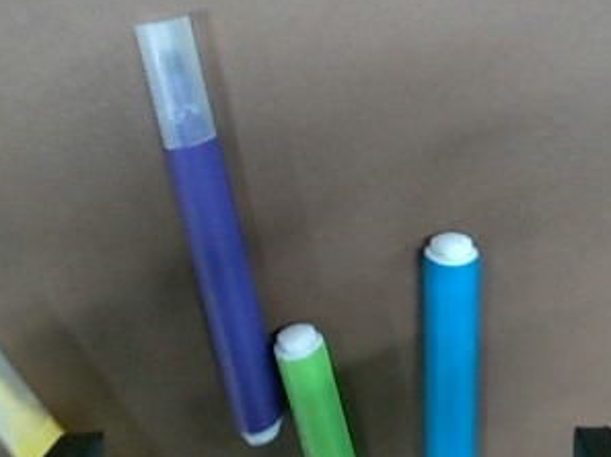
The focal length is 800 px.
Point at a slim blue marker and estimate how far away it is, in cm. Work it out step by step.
Pixel: (449, 427)
Opposite edges: (422, 429), (478, 429)
Size in pixels = 478 − 422 = 56 px
Actual size ≈ 1.7 cm
Distance = focal length × actual size ÷ size in pixels = 800 × 1.7 ÷ 56 = 24.3 cm
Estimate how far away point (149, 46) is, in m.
0.217
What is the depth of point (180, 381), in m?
0.255
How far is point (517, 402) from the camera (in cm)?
25.1
